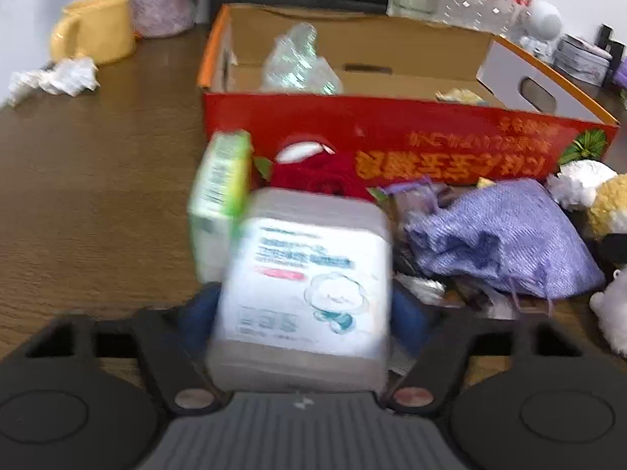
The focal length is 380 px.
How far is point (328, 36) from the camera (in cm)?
38.2
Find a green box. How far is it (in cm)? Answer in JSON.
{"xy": [219, 186], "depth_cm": 15.7}
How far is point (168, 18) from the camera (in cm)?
47.0
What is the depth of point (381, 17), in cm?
37.4
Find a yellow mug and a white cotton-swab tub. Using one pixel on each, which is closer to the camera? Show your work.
Yellow mug: at (95, 27), depth: about 36.7 cm
White cotton-swab tub: at (307, 282), depth: about 12.5 cm
Compare the depths: 12.5 < 36.7
Answer: white cotton-swab tub
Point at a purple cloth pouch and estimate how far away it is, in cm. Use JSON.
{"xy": [498, 241], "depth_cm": 15.4}
